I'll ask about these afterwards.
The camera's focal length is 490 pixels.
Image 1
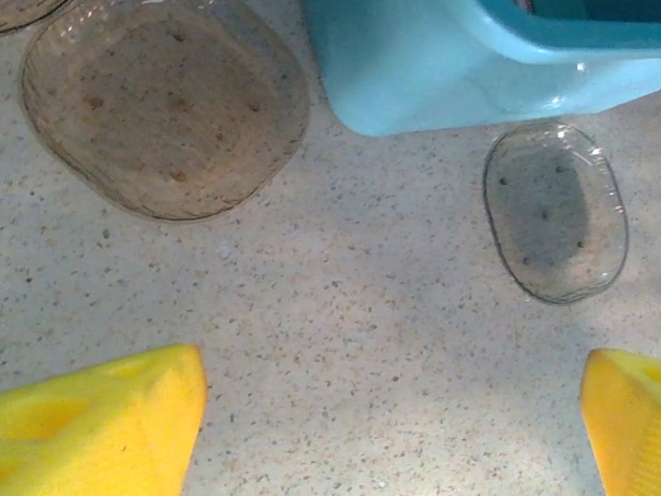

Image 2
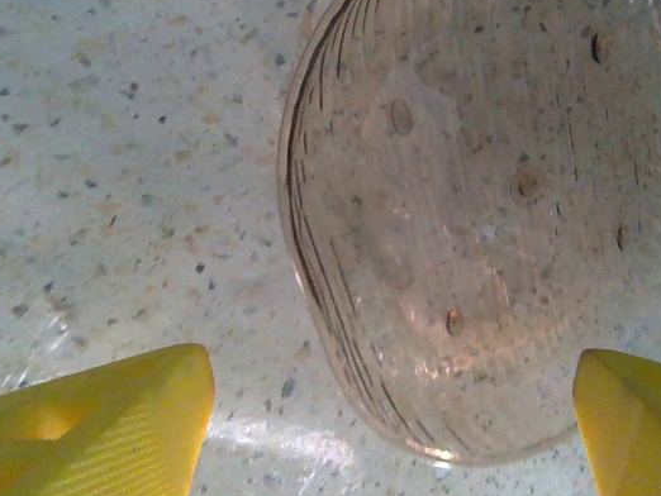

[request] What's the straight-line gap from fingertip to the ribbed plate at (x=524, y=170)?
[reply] Approx. 3.0 inches
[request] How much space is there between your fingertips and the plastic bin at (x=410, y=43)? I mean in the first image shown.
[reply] Approx. 7.0 inches
